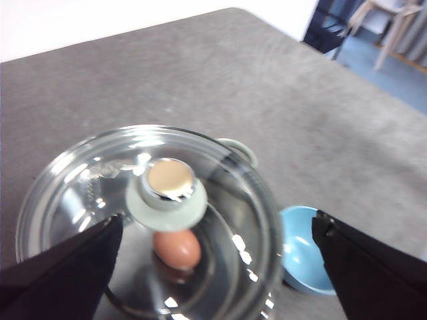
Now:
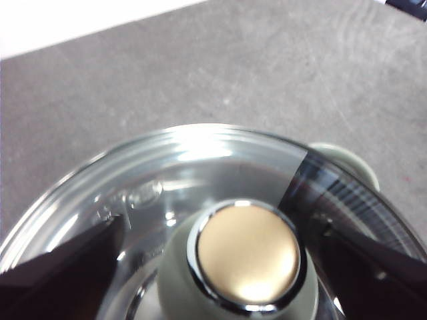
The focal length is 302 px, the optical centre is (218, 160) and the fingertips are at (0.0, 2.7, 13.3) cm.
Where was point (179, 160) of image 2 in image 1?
[135, 146]
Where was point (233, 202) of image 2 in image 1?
[162, 159]
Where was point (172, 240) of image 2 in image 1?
[133, 183]
